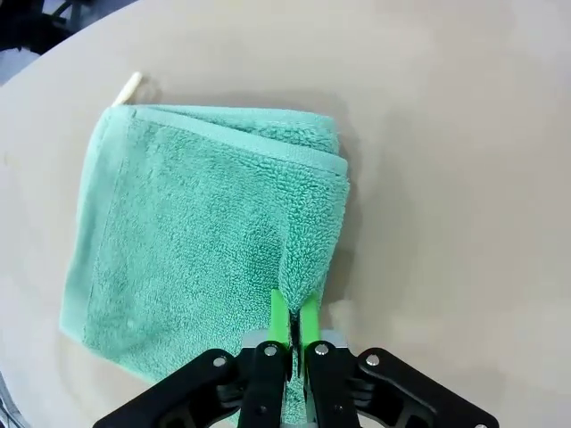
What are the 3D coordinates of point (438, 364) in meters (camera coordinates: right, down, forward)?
(0.082, 0.077, 0.150)

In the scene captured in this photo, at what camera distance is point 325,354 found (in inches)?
3.91

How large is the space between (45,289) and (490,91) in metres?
0.403

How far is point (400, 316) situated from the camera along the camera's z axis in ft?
0.506

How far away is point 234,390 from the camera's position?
93 mm

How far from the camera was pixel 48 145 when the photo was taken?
0.234 meters

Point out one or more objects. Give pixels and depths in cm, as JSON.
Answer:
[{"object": "folded mint-green towel", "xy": [206, 242], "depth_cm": 15.4}]

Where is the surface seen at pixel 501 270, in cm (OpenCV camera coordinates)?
(10.6, 2.4, 13.4)

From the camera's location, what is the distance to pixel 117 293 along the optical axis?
6.62 inches

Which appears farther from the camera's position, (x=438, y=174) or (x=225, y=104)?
(x=225, y=104)

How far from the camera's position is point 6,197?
0.283 metres

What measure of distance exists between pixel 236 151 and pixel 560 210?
162 mm

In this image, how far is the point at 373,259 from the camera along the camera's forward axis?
0.510 ft

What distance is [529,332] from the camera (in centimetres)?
13.1

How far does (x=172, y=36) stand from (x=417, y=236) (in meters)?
0.188

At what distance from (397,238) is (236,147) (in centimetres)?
8.6

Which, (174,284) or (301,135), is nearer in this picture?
(301,135)

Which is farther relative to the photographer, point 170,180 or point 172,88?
point 172,88
